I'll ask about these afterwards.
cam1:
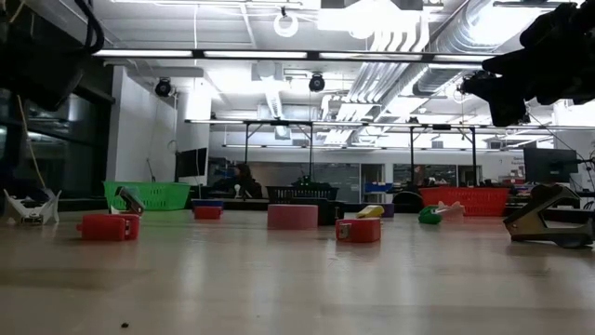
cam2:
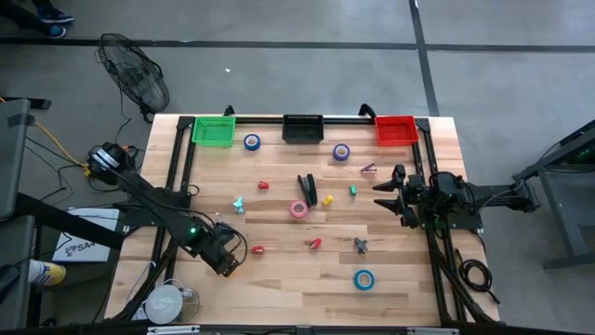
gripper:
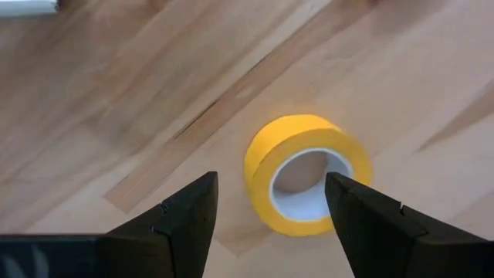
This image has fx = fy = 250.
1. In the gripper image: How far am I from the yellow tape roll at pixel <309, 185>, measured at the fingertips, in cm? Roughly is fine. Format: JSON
{"result_cm": 5}
